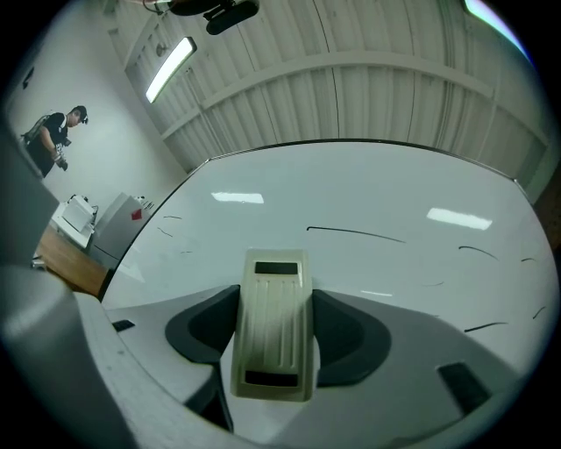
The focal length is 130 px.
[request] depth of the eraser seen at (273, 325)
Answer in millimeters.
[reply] 72 mm
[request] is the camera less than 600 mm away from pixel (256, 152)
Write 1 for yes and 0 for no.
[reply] 1
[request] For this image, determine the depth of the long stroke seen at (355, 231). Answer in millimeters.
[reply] 136 mm
